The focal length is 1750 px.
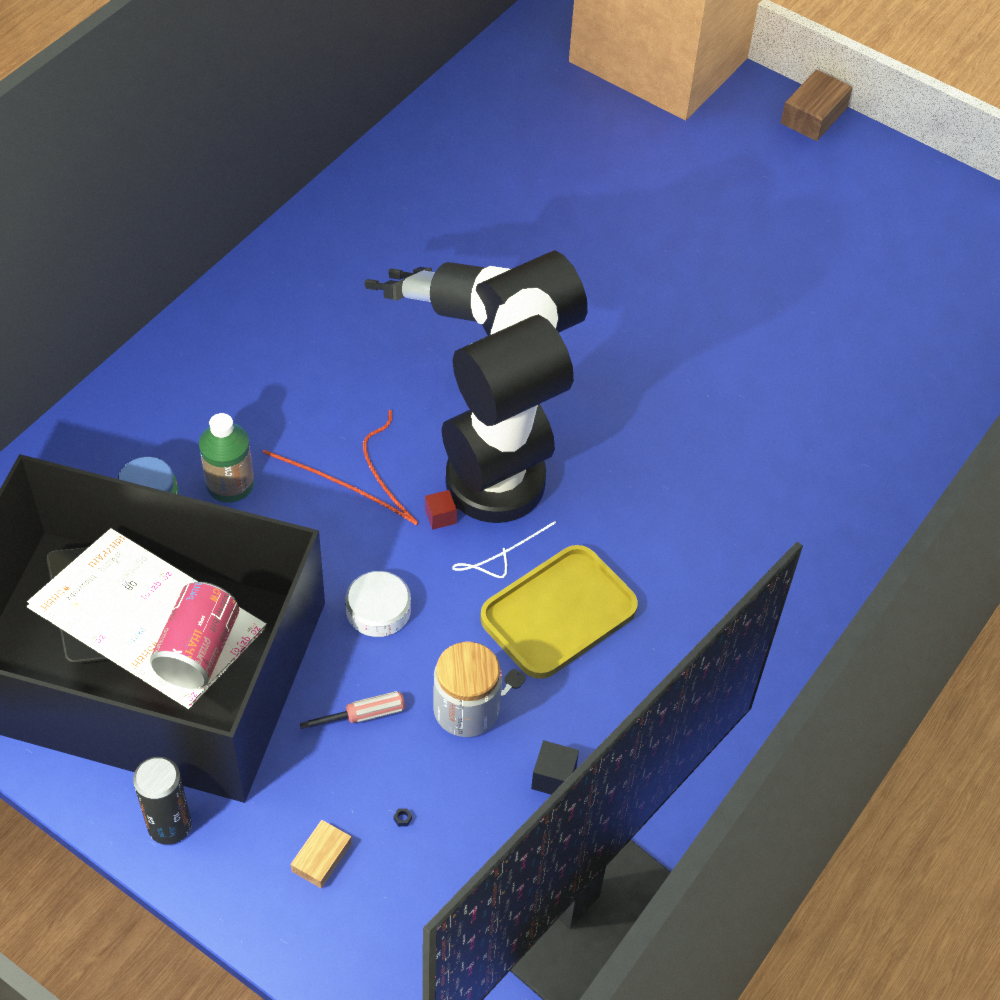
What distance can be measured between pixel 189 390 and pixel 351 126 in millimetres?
555

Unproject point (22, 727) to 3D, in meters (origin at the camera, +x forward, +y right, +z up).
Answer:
(2.132, -0.583, -0.278)

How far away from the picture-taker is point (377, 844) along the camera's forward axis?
2.104m

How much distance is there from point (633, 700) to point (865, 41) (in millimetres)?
2415

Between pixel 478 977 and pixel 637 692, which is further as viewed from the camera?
pixel 637 692

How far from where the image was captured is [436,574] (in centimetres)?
233.2

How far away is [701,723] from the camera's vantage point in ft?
6.235

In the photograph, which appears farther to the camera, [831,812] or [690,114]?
[690,114]

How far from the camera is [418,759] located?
217.2 cm

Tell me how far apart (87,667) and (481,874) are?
0.844 m

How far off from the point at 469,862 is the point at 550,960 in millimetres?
156

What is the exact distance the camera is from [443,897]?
206.8cm

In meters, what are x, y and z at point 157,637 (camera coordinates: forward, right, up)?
(2.126, -0.417, -0.167)

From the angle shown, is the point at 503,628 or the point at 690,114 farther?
the point at 690,114

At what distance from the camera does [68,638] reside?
2.190m

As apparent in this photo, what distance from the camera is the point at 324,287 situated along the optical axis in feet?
8.604

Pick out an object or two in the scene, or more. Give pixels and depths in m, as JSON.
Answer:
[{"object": "can", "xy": [194, 635], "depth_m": 2.042}, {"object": "cube", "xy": [553, 766], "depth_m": 2.122}]

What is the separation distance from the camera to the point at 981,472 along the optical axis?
1772 mm
